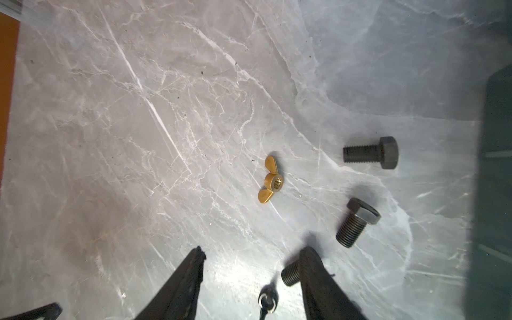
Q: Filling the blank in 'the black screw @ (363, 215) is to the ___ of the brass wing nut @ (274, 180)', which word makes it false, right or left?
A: left
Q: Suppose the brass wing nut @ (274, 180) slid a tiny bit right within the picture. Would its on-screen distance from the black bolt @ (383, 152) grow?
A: no
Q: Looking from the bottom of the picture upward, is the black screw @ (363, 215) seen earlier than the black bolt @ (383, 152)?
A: yes
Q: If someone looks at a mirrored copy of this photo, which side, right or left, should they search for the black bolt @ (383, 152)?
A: left
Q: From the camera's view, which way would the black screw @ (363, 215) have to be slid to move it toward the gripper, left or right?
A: left
